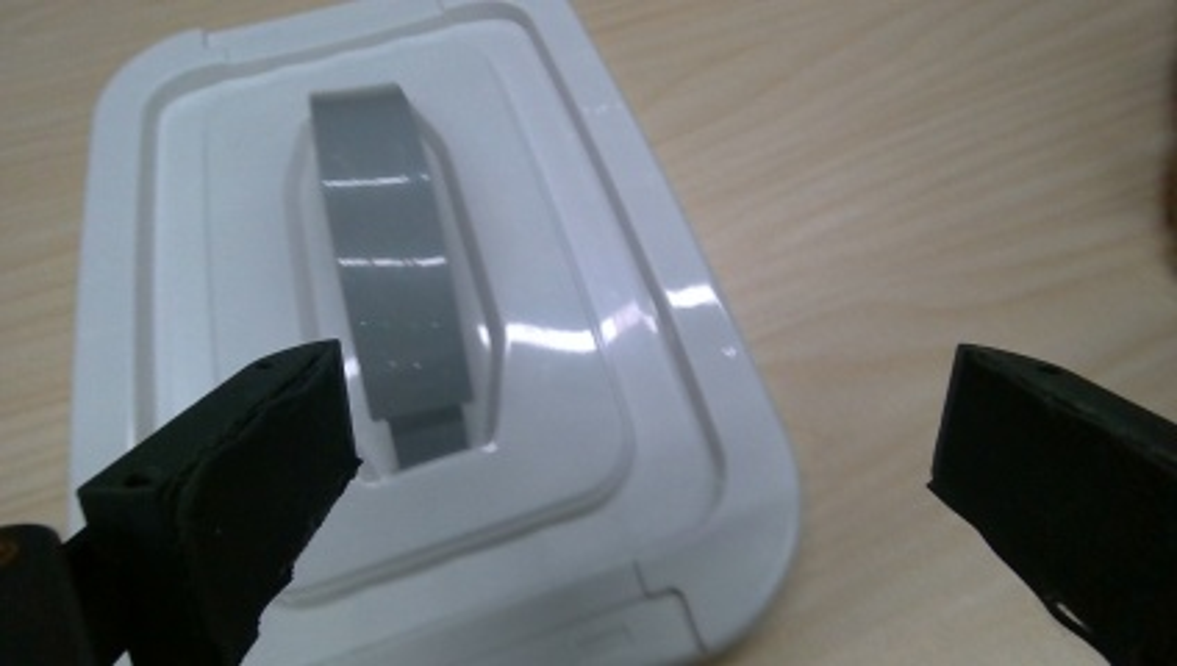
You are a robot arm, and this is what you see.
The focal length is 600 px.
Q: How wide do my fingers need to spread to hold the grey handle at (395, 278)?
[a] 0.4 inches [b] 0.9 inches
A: [b]
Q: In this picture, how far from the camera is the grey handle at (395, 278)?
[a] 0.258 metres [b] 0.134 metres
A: [b]
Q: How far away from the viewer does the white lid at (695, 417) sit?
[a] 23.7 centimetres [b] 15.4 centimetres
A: [b]
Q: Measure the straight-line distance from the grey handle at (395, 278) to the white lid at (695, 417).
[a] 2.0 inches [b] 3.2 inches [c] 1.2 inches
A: [b]
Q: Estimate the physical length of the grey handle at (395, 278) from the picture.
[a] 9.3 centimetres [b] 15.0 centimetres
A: [a]
